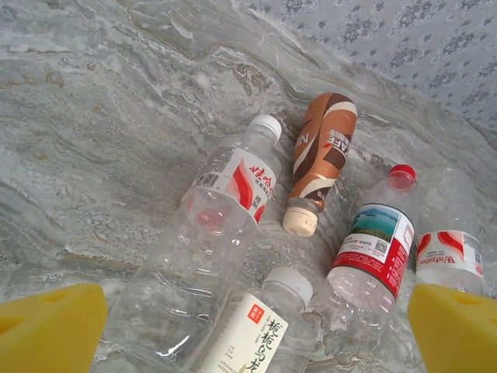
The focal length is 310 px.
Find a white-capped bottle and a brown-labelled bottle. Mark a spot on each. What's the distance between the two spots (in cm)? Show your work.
White-capped bottle: pixel (226, 210), depth ≈ 21.3 cm
Brown-labelled bottle: pixel (322, 155), depth ≈ 31.0 cm
Difference in the image plane ≈ 10.2 cm
Depth difference = 31.0 - 21.3 = 9.7 cm
Straight-line distance = √(difference in the image plane² + depth difference²) = √(10.2² + 9.7²) = 14.1 cm
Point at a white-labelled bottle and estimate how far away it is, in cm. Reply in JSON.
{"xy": [256, 330], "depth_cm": 20.7}
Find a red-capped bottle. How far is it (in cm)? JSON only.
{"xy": [373, 249], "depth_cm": 28.6}
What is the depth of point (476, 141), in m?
0.644
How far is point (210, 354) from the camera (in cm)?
19.2
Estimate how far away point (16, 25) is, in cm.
25.8
